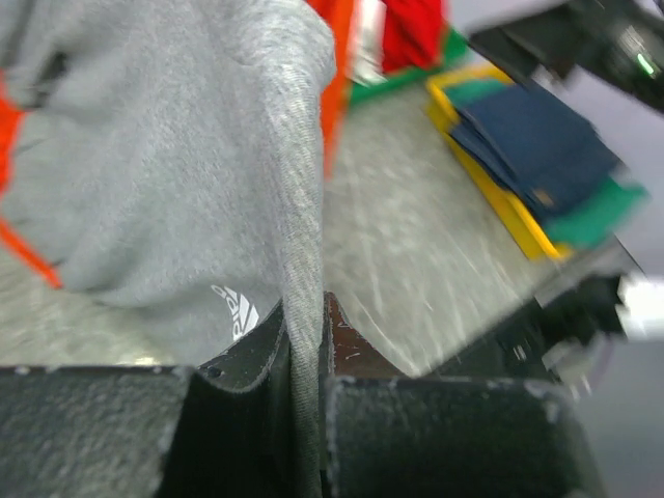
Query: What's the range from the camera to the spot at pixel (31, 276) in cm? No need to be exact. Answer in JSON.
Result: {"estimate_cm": 47}
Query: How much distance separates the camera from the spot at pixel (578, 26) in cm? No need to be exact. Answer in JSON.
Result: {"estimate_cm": 31}
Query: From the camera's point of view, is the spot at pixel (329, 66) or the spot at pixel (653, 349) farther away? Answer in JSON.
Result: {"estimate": "spot at pixel (653, 349)"}
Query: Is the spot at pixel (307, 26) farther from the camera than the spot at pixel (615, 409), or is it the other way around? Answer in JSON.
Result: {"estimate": "spot at pixel (615, 409)"}
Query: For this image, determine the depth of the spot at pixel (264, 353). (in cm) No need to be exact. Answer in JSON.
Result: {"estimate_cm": 9}
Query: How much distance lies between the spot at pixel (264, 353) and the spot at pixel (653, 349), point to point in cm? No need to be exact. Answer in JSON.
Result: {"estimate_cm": 87}
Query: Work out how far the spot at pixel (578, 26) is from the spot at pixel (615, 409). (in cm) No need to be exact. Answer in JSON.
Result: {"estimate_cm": 60}
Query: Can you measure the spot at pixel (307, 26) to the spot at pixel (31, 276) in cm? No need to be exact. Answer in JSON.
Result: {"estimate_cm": 51}
